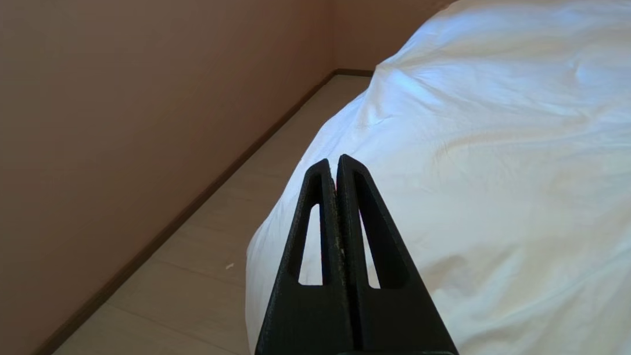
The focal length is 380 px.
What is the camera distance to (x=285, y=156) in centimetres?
175.0

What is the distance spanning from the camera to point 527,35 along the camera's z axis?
1.029 meters

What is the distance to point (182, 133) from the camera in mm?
1387

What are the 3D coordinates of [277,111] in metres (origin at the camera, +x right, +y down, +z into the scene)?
(-0.206, -0.351, 2.016)

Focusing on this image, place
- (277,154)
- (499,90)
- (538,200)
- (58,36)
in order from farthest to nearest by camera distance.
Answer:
(277,154), (58,36), (499,90), (538,200)

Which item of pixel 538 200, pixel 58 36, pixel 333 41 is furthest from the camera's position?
pixel 333 41

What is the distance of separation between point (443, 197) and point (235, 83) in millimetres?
1352

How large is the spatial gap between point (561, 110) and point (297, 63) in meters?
1.676

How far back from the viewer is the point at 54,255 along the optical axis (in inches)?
39.23

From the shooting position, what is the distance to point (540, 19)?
3.870ft

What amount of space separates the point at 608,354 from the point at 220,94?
1471 mm

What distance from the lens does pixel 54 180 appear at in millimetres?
963

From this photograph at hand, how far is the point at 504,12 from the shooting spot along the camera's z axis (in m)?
1.291

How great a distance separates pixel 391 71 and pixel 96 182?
2.883 ft

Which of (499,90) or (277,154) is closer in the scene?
(499,90)

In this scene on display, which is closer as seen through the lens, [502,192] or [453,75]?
[502,192]

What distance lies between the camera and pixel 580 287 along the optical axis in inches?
13.85

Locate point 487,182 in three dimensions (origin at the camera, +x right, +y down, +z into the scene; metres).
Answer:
(0.208, 0.006, 0.467)

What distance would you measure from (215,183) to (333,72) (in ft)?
4.506

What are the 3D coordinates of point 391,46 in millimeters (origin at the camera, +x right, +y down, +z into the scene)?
(490, -853, 2510)

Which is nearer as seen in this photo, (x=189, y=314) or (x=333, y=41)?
(x=189, y=314)

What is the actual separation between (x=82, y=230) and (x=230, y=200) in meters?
0.574

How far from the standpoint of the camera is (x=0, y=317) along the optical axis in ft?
2.936
